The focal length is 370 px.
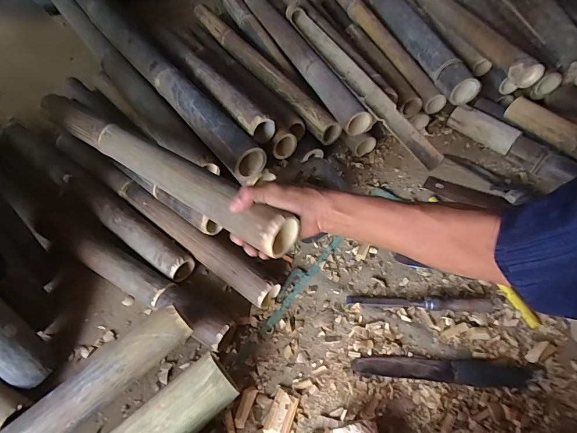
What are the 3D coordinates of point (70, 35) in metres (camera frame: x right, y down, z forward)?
(-0.704, -0.584, 1.179)

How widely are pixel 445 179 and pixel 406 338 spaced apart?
1.228ft

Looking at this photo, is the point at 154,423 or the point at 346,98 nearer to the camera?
the point at 154,423

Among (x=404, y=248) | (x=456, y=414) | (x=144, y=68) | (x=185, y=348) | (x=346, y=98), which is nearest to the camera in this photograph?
(x=404, y=248)

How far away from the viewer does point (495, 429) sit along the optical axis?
0.517 meters

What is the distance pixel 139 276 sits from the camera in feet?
2.127

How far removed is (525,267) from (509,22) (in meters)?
0.747

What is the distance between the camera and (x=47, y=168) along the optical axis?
2.687 ft

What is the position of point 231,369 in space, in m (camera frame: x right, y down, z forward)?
(-0.092, 0.247, 0.592)

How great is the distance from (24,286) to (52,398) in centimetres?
21.6

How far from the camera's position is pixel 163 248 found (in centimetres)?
68.7

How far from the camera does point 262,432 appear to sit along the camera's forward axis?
0.542 metres

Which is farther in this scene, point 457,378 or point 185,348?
point 185,348

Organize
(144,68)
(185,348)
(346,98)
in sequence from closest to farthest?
(185,348), (346,98), (144,68)

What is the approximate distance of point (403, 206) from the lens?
445mm

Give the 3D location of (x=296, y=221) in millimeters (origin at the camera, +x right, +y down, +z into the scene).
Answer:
(11, 6, 468)

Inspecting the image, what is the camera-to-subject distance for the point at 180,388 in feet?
1.638

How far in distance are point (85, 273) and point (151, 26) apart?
761 millimetres

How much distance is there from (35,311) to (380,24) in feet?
3.340

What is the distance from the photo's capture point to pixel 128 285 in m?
0.660

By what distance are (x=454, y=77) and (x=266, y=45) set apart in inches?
20.19

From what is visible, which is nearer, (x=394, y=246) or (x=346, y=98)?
(x=394, y=246)

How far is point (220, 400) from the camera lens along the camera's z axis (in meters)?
0.503
